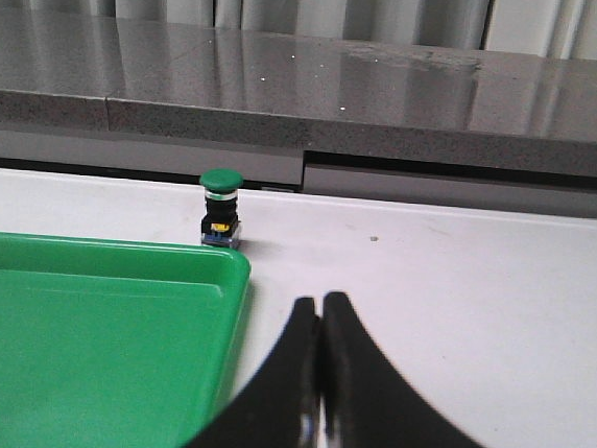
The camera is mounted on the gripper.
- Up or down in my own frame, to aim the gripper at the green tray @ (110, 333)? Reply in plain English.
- Move down.
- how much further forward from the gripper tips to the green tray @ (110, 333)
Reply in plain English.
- 22.9 centimeters in the pointing direction.
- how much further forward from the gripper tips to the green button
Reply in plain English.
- 34.3 centimeters in the pointing direction.
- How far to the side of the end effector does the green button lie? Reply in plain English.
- Maybe 9.3 centimeters to the left.
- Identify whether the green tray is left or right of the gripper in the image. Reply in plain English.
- For the green tray, it's left.
